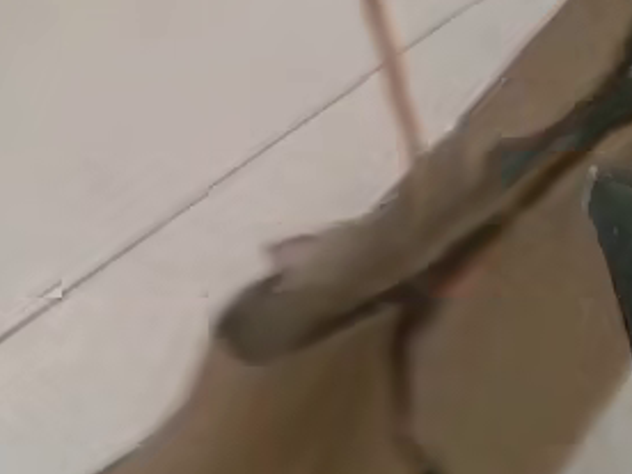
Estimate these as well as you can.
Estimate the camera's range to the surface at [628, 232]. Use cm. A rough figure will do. 10 centimetres
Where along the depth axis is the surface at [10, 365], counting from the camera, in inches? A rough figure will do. 13 inches
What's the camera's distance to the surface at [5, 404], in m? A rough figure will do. 0.31 metres
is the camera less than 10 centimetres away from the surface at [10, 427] no
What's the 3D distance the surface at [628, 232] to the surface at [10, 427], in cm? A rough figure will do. 26 centimetres
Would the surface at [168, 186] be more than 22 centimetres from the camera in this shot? yes
